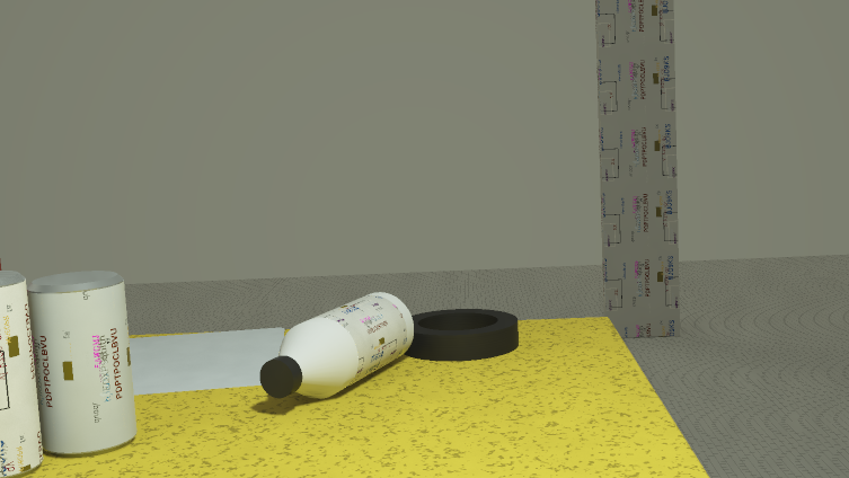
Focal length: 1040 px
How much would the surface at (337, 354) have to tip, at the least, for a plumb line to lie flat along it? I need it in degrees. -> 16
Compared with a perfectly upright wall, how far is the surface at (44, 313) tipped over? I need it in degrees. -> 0
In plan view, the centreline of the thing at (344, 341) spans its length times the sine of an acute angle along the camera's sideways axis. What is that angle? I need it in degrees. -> 24
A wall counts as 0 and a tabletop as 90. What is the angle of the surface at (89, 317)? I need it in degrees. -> 0
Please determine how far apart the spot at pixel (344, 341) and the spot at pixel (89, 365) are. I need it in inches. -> 8
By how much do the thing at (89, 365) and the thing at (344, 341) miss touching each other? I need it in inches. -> 4
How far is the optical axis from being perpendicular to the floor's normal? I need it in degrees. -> 8
